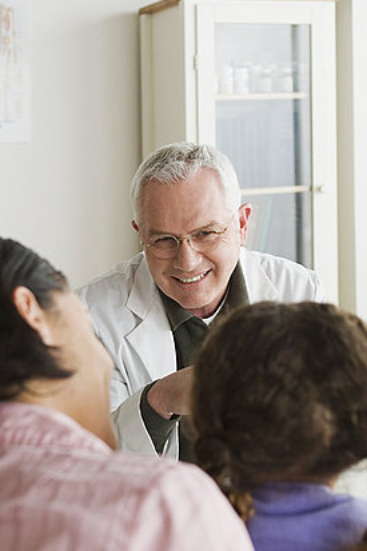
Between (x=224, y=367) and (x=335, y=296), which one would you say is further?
(x=335, y=296)

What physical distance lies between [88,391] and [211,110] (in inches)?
100

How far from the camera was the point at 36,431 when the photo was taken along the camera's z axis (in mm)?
875

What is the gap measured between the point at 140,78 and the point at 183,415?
6.97ft

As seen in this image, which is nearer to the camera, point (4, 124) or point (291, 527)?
point (291, 527)

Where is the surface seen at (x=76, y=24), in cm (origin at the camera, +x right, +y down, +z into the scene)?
(-37, -87, 372)

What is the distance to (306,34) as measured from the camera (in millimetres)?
3634

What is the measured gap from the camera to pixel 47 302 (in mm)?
1021

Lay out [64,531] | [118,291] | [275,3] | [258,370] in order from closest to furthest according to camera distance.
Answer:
[64,531]
[258,370]
[118,291]
[275,3]

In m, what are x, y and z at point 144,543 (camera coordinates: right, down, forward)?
(-0.03, 0.19, 0.75)

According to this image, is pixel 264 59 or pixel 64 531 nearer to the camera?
pixel 64 531

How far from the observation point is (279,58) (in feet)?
11.9

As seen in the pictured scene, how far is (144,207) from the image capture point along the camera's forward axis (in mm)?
2063

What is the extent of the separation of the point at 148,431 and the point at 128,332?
34cm

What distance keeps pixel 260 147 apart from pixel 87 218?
665 mm

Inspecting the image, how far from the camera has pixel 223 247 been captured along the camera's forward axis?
81.2 inches

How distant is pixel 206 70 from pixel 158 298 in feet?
5.05

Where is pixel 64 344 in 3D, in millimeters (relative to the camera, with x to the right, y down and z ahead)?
(-114, 67, 1022)

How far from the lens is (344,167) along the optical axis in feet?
12.3

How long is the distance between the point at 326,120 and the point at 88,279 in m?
1.01

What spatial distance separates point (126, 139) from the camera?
12.6ft

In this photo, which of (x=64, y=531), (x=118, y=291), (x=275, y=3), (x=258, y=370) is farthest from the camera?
(x=275, y=3)

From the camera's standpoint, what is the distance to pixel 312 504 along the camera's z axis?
40.6 inches
